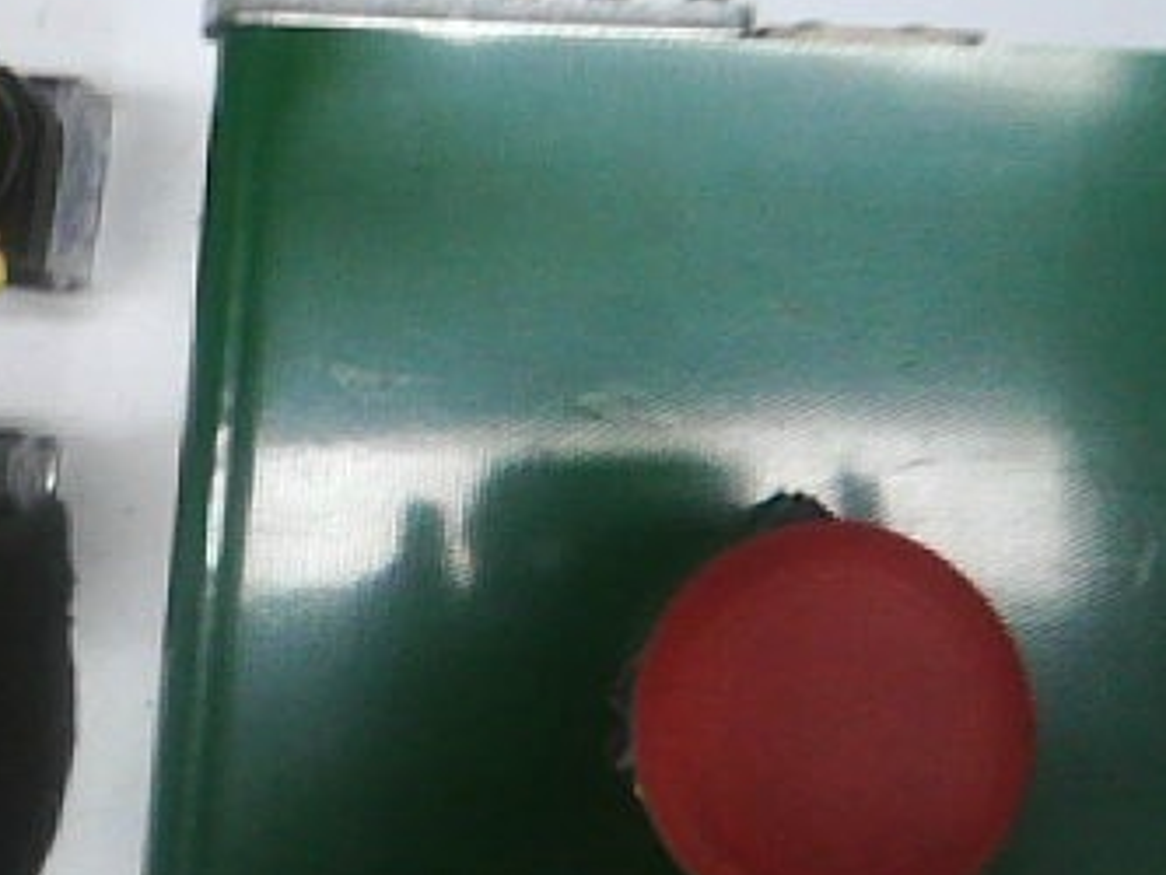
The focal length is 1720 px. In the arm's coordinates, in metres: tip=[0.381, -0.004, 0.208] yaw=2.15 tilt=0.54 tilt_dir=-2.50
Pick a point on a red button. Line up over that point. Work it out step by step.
Red button: at (828, 726)
Spot straight below the gripper: (643, 660)
Error right in the image ≈ 0.016 m
Error up in the image ≈ -0.005 m
Image right, in the arm's axes = (cos(yaw), sin(yaw)) = (cos(2.15), sin(2.15)) = (-0.547, 0.837)
Image up, in the arm's axes = (-sin(yaw), cos(yaw)) = (-0.837, -0.547)
Move = error right * image right + error up * image up = 0.016 * (-0.547, 0.837) + (-0.005) * (-0.837, -0.547) = (-0.005, 0.016) m
Goal = tip + move = (0.381, -0.004) + (-0.005, 0.016) = (0.376, 0.012) m
Distance to move = sqrt((-0.005)^2 + 0.016^2) = 0.017 m
Lined up before moving (within 0.02 m)? 0.017 < 0.02, so yes
